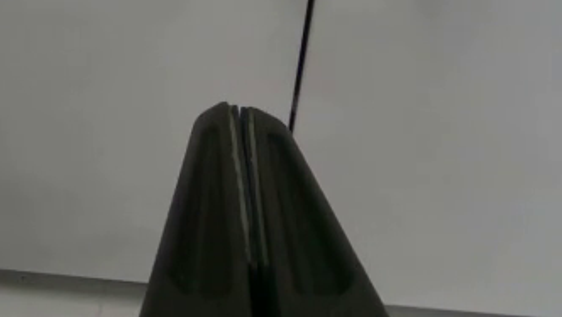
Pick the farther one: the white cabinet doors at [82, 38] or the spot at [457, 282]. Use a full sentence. Of the white cabinet doors at [82, 38] and the spot at [457, 282], the one with the larger depth is the spot at [457, 282].
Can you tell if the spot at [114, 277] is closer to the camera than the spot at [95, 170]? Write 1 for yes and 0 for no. 0
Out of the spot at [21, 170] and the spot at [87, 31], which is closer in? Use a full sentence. In this photo, of the spot at [21, 170] and the spot at [87, 31], the one closer to the camera is the spot at [87, 31].
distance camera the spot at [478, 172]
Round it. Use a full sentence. The camera is separated from the spot at [478, 172] by 52 centimetres.
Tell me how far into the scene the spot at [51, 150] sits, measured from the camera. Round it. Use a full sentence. Measured from the camera, the spot at [51, 150] is 47 centimetres away.
